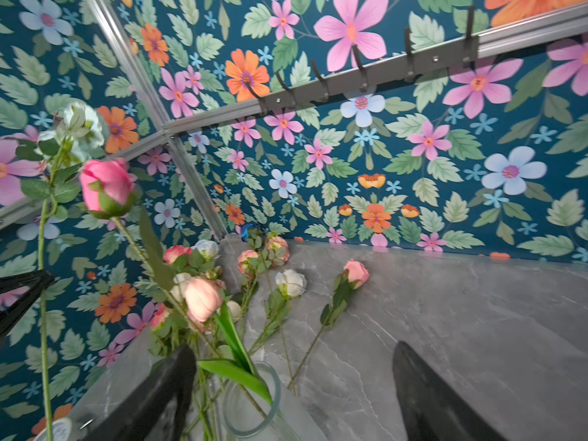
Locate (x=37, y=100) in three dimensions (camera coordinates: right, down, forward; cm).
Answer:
(-57.0, -24.8, 52.2)

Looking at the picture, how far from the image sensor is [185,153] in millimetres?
804

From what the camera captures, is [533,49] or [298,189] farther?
[298,189]

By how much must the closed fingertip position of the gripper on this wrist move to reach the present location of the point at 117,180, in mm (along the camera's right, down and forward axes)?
(-182, -88, 155)

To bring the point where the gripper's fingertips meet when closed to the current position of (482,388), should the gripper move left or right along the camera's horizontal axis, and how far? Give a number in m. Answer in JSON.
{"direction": "right", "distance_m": 0.281}

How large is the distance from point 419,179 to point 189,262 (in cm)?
62.1

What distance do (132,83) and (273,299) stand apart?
27.13 inches

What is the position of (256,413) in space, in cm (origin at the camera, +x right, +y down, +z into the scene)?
(-3.9, 18.9, 26.3)

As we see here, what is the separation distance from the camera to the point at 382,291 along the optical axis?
1.809 ft

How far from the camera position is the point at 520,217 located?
0.477m

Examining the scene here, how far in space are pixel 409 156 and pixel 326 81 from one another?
215 mm

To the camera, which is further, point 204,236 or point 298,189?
point 204,236

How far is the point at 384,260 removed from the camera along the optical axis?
2.011 ft

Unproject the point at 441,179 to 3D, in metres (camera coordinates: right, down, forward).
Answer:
(0.294, -0.076, 0.502)

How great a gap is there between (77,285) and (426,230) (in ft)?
2.816

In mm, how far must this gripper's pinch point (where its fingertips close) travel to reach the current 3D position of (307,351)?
441

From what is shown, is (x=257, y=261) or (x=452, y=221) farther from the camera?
(x=257, y=261)

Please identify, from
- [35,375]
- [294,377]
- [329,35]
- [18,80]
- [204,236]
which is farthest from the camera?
[204,236]

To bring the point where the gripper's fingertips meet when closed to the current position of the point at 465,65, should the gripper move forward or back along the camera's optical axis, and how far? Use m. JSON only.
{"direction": "forward", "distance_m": 0.258}

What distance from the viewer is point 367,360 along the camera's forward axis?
45.5cm

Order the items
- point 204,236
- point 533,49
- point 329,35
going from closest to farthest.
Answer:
point 533,49 → point 329,35 → point 204,236

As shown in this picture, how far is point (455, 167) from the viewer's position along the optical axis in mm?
478

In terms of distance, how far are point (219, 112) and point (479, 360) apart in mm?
710

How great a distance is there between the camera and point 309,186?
0.655m

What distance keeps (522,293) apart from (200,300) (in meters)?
0.557

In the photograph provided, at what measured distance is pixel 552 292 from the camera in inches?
17.86

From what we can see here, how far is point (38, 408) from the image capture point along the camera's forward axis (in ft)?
1.811
